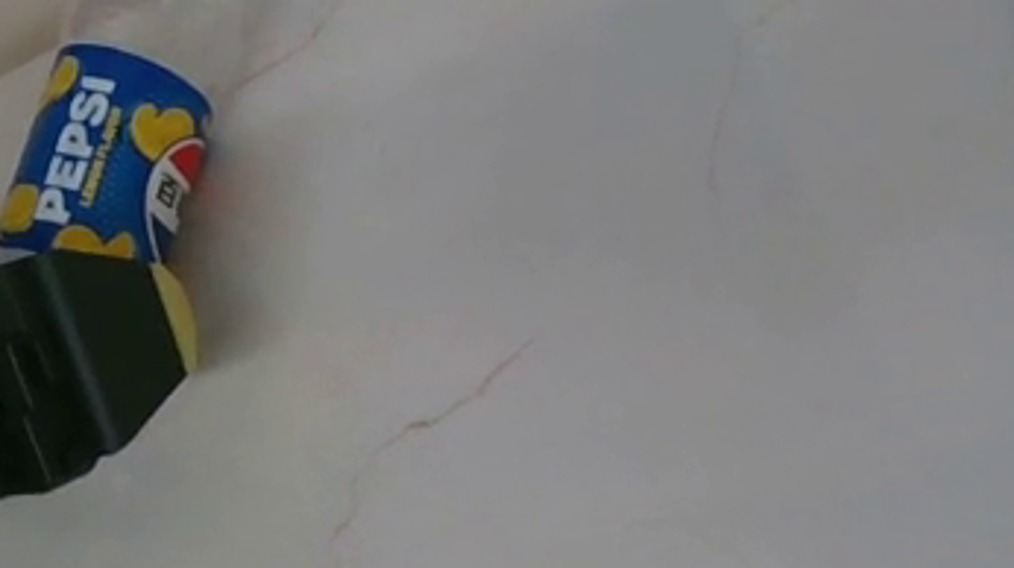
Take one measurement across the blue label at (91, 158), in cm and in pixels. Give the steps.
Actual span ≈ 5.3 cm
Endpoints: (31, 137), (185, 192)
Apparent span = √((185 − 31)² + (192 − 137)²) = 164 px
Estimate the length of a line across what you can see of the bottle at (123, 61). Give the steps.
Actual span ≈ 6.2 cm
Endpoints: (65, 41), (226, 96)
Apparent span = √((226 − 65)² + (96 − 41)²) = 170 px
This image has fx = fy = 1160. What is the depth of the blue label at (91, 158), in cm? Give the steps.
Depth = focal length × actual span / apparent span = 1160 × 5.3 / 164 = 37.5 cm
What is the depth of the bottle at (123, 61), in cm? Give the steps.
Depth = focal length × actual span / apparent span = 1160 × 6.2 / 170 = 42.3 cm
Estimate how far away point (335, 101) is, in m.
0.41
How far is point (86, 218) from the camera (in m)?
0.38
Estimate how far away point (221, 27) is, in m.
0.43
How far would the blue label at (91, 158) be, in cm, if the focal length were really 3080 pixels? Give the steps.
Depth = focal length × actual span / apparent span = 3080 × 5.3 / 164 = 99.5 cm
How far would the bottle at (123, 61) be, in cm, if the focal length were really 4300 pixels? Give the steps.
Depth = focal length × actual span / apparent span = 4300 × 6.2 / 170 = 156.8 cm
